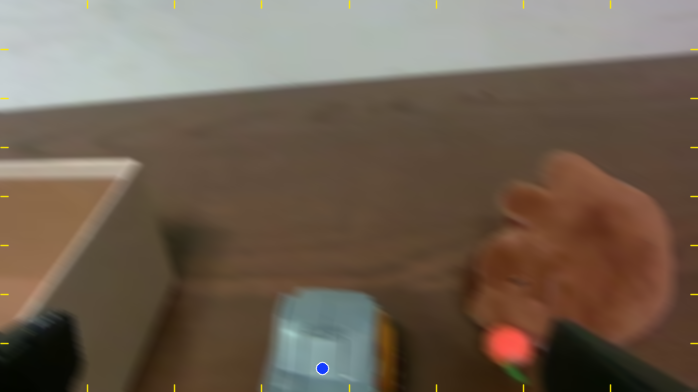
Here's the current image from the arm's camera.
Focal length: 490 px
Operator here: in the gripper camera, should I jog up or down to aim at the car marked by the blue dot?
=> Needs to go down.
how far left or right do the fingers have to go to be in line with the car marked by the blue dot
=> Roughly 0.8 cm right for the car marked by the blue dot.
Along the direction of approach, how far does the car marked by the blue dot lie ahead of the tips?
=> About 8.1 cm.
